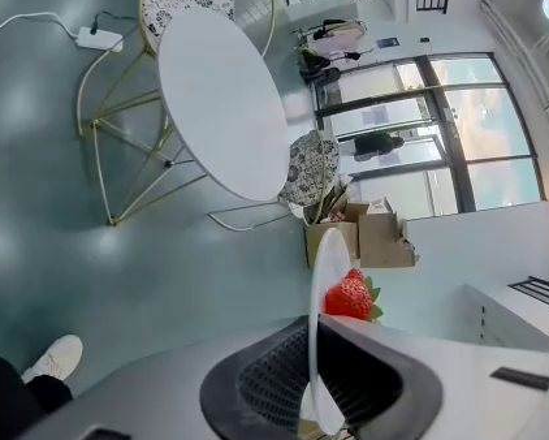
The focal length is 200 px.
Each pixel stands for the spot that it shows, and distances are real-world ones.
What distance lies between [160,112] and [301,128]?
2.535 metres

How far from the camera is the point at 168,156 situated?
0.947 meters

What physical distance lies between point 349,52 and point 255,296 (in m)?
4.518

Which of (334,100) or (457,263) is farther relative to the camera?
(334,100)

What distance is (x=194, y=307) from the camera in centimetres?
98.1

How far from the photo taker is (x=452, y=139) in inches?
103.79

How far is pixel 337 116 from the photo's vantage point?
3620 millimetres

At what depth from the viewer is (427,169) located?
9.459 ft

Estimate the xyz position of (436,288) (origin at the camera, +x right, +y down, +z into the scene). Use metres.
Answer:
(2.598, 1.145, 2.445)

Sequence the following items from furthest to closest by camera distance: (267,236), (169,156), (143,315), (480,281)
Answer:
(480,281)
(267,236)
(169,156)
(143,315)

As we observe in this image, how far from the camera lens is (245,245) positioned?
1432mm

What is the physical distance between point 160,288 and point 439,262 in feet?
11.693

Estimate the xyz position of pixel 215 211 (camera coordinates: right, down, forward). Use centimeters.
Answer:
(-36.5, -5.2, 121.7)

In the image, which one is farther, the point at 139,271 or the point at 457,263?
the point at 457,263

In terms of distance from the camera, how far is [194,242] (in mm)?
1052

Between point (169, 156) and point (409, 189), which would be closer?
point (169, 156)

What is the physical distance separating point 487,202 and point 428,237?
1500mm

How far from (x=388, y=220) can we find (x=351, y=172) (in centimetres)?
139.0

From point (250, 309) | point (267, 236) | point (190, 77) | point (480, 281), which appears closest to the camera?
point (190, 77)

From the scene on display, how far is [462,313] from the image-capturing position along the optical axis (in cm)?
218.5

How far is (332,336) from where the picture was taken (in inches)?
3.45

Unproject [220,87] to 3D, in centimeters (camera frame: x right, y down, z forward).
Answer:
(-12.1, -27.3, 36.9)

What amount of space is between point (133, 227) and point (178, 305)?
0.424 meters
